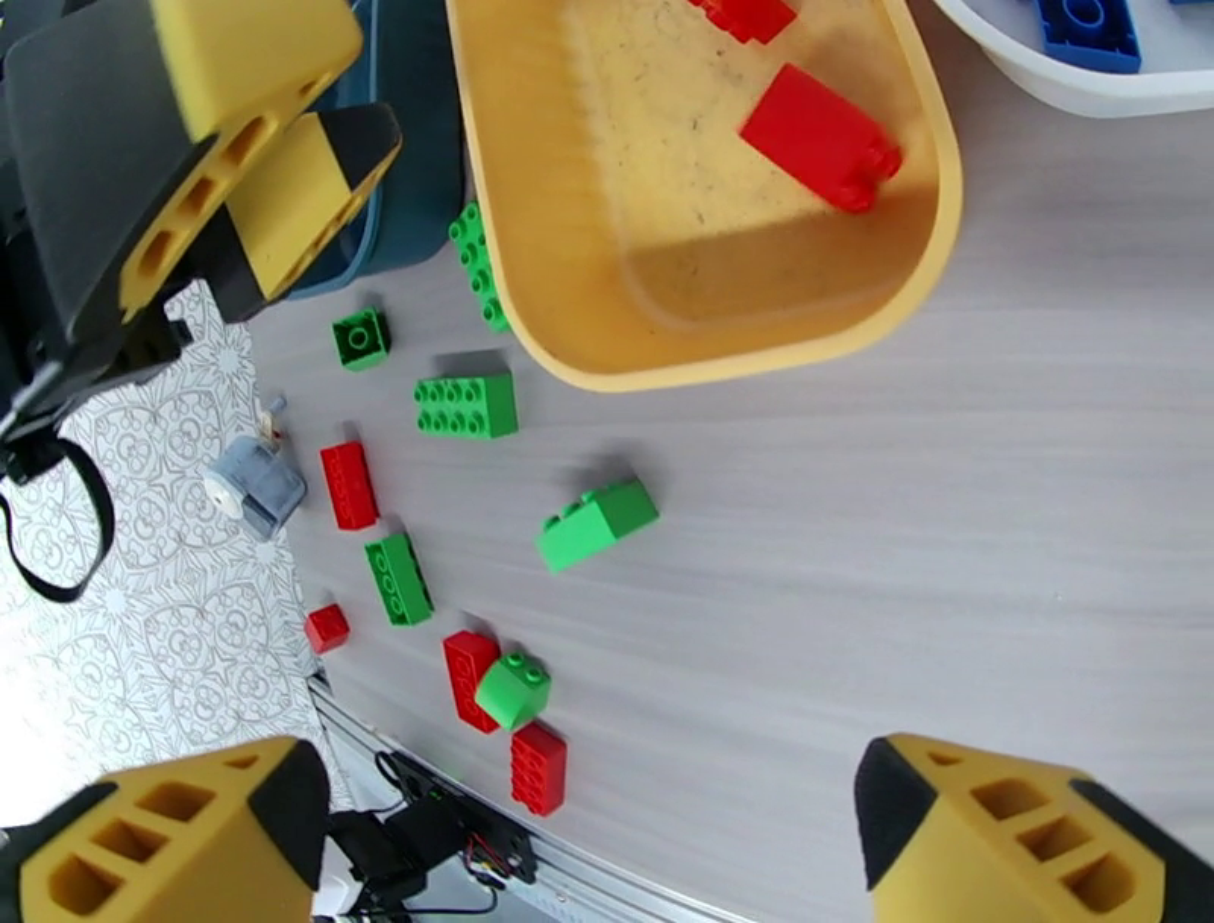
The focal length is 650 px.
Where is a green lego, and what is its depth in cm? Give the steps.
Location: (609, 513)
Endpoints: (540, 553), (646, 491)
Size in the image = √((646 − 540)² + (553 − 491)²) = 123 px
Actual size ≈ 5.5 cm
Distance from the camera = focal length × actual size / size in the image = 650 × 5.5 / 123 = 29.1 cm
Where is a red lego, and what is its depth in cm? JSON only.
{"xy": [803, 126], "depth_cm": 16.6}
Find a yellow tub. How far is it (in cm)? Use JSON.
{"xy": [659, 257], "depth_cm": 24.8}
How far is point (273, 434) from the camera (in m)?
0.557
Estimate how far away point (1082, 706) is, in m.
0.170
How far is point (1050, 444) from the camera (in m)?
0.169
